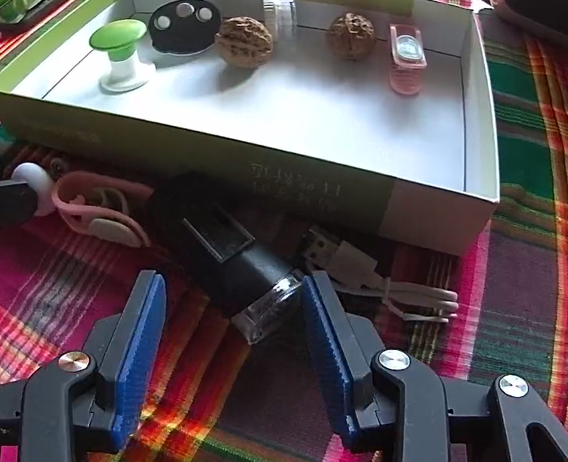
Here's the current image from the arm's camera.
Question: Say whether the surface at column 276, row 208 is located less than 20 inches from the camera that shot this.
Answer: yes

Question: Guess how far the surface at column 82, row 270 is from the lens. Round it. Write numbers in words.
Answer: six inches

Question: hey which is further back, the surface at column 202, row 309 or the surface at column 50, row 157
Answer: the surface at column 50, row 157

Question: Is the surface at column 218, row 251 at less than 3 inches from the camera?
Answer: no

Question: Depth of the surface at column 534, row 286 from the viewer? Round it. Write numbers in words.
Answer: six inches

